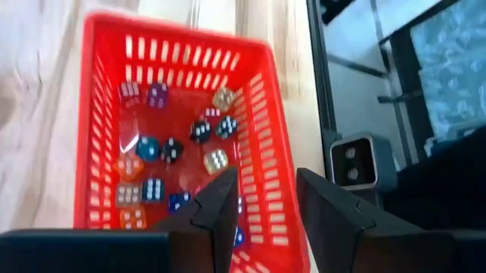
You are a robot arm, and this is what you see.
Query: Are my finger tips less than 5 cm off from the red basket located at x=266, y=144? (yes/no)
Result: No.
